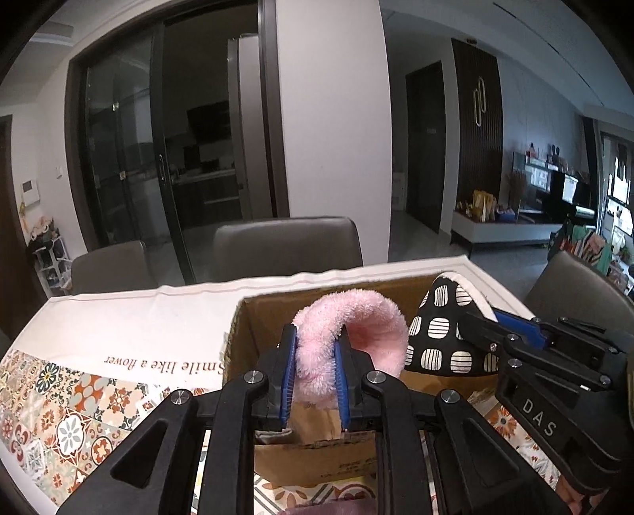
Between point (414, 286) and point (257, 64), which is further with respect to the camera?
point (257, 64)

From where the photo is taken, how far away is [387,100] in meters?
1.030

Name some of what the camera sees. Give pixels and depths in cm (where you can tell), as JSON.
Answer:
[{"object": "fluffy pink ring", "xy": [356, 321]}, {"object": "open cardboard box", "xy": [317, 443], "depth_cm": 10.4}]

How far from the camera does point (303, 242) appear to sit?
571 millimetres

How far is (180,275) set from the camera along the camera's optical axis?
5.100ft

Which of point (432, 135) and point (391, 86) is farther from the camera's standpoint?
point (391, 86)

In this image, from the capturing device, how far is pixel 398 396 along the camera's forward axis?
0.216 ft

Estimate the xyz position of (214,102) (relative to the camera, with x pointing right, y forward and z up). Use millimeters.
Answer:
(-1320, 2480, 2212)

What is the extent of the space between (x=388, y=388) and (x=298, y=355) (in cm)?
4.7

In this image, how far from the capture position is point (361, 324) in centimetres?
13.2

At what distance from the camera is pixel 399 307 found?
0.247m

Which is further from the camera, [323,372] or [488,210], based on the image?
[488,210]

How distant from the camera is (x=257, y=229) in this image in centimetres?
56.9

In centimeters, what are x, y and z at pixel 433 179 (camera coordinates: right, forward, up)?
(142.0, 251.9, 107.7)

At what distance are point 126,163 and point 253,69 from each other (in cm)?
98.0

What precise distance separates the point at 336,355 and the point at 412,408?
4.0cm

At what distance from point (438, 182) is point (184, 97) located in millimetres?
3468

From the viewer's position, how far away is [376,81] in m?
0.975
